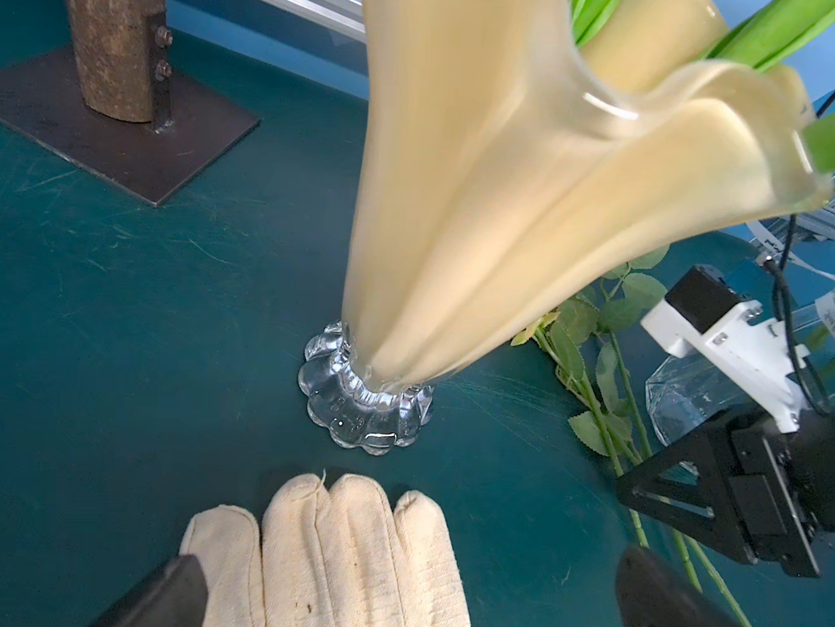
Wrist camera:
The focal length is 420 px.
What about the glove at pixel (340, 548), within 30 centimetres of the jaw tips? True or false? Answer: true
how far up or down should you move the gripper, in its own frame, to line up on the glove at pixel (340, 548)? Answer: down by 10.1 centimetres
